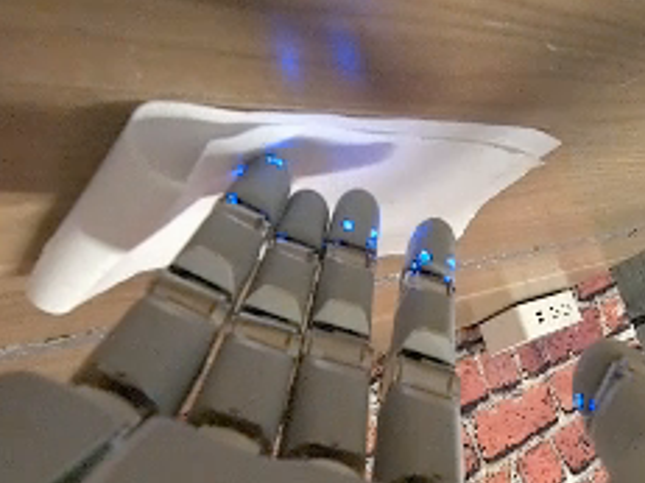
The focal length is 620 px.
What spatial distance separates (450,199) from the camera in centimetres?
23.9

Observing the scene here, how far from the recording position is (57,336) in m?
0.24

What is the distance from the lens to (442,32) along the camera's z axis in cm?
15.1

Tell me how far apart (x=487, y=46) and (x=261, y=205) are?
0.07 m

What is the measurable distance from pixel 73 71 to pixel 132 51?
1.1cm

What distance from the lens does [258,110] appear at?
15.3cm

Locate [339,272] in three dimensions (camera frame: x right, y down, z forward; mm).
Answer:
(4, 7, 136)

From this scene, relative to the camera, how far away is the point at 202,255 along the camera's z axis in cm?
12.4

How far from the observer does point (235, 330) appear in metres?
0.12

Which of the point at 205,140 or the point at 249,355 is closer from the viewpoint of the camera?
the point at 249,355

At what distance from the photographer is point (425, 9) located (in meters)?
0.14

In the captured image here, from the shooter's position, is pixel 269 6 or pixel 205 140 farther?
pixel 205 140

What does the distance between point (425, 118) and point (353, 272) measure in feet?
0.23

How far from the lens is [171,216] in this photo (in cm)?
16.3

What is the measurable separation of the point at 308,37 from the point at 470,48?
0.05 meters

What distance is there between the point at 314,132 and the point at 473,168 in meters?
0.08

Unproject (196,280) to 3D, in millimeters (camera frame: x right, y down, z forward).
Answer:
(-23, 7, 121)

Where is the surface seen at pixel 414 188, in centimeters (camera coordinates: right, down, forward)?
(3.3, -1.7, 21.8)

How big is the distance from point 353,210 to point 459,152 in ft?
0.23

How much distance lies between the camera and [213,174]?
156 millimetres
